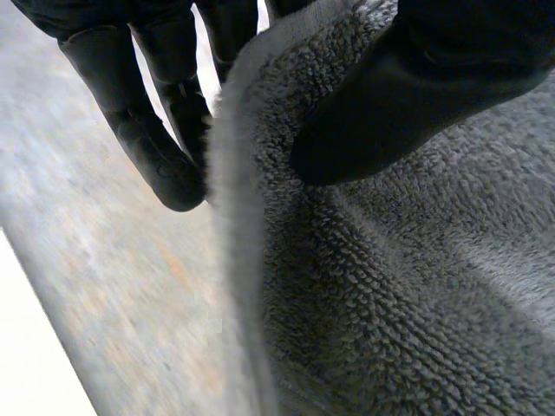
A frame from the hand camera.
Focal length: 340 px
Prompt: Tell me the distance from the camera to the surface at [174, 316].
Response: approximately 558 millimetres

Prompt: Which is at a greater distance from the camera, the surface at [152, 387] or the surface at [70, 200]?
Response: the surface at [70, 200]

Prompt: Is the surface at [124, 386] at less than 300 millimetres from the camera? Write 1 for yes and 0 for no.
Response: 0

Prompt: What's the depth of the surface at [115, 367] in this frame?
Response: approximately 544 millimetres

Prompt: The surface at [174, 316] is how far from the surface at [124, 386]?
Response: approximately 130 millimetres

